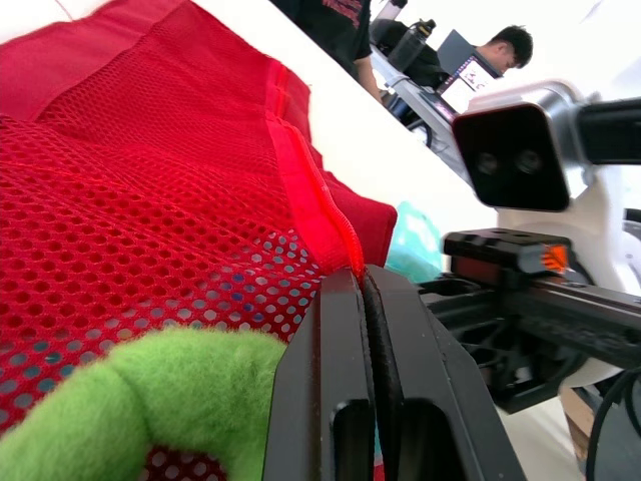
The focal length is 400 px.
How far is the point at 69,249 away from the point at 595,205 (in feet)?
0.528

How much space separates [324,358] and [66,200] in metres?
0.102

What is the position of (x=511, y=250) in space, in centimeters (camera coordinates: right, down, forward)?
(5.8, 0.2, 12.1)

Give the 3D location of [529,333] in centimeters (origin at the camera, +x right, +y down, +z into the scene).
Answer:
(6.5, 2.8, 12.3)

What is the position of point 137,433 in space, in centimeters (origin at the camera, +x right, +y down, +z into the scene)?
(-3.4, 3.5, 7.2)

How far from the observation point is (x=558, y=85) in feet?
0.376

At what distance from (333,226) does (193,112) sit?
166 mm

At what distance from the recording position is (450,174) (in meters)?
0.632

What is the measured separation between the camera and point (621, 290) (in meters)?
0.125

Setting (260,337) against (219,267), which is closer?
(260,337)

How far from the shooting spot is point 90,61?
0.207m

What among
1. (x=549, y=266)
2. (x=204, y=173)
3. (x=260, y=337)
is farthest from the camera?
(x=204, y=173)

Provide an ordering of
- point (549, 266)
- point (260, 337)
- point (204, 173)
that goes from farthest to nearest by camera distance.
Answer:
1. point (204, 173)
2. point (549, 266)
3. point (260, 337)

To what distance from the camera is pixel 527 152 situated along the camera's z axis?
0.409 ft

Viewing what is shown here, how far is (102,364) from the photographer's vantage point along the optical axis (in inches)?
2.92

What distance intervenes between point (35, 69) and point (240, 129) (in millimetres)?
108

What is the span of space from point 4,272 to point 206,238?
55 mm

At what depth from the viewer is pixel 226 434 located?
7.8 centimetres

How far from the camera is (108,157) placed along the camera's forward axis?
0.502 ft

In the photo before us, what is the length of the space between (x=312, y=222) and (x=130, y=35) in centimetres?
22.2

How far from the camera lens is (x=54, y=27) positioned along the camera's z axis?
0.218m

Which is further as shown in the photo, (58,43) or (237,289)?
(58,43)
